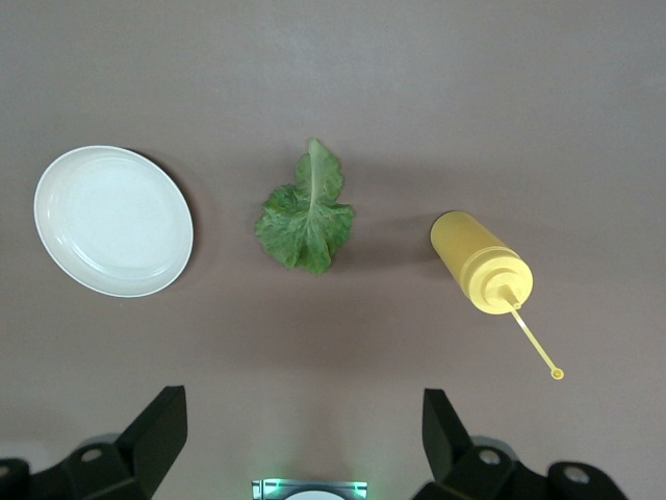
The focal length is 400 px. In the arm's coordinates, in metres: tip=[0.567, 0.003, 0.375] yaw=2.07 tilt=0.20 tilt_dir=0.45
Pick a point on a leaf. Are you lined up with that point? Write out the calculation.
Leaf: pixel (302, 228)
Where the gripper would land: (326, 210)
Offset right in the image ≈ -0.031 m
Offset up in the image ≈ -0.024 m
Image right, in the arm's axes = (cos(yaw), sin(yaw)) = (cos(2.07), sin(2.07)) = (-0.479, 0.878)
Image up, in the arm's axes = (-sin(yaw), cos(yaw)) = (-0.878, -0.479)
Move = offset right · image right + offset up · image up = -0.031 · (-0.479, 0.878) + (-0.024) · (-0.878, -0.479) = (0.036, -0.016) m
Goal = tip + move = (0.567, 0.003) + (0.036, -0.016) = (0.603, -0.013) m
Length of the move = √(0.036² + (-0.016)²) = 0.039 m
Lined up (within 0.02 m)? 0.039 ≥ 0.02, so no
